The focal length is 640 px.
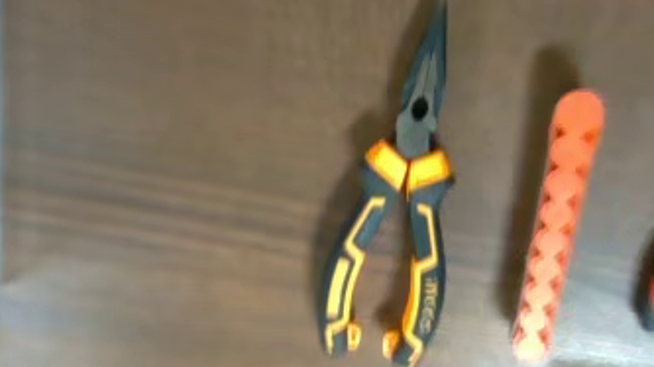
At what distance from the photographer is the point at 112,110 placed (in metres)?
0.31

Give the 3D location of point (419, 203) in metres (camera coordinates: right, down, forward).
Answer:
(0.041, 0.009, 0.277)

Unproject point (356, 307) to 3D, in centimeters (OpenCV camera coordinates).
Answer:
(1.5, 6.1, 31.2)

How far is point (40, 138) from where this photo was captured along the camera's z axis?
12.56 inches

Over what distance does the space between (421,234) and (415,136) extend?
0.04m

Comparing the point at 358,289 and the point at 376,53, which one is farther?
the point at 358,289

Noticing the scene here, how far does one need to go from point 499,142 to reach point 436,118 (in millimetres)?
34

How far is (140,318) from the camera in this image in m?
0.33

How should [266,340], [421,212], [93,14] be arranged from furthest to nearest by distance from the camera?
[266,340], [93,14], [421,212]

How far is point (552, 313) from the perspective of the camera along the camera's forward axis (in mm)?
277

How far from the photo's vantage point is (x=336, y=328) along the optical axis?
0.30m

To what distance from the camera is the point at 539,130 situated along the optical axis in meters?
0.28

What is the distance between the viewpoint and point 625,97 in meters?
0.27

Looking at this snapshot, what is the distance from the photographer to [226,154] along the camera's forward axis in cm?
30.6

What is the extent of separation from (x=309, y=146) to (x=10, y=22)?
148 millimetres

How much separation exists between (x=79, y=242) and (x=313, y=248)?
11.8 centimetres

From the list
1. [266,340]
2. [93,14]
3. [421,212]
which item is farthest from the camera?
[266,340]

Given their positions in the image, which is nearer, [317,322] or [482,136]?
[482,136]

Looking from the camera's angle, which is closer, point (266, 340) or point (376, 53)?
point (376, 53)

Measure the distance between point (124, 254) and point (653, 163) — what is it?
0.840 feet

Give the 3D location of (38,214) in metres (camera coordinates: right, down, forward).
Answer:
(-0.142, 0.016, 0.328)

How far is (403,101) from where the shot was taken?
0.28 meters

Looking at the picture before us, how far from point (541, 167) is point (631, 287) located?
0.07m
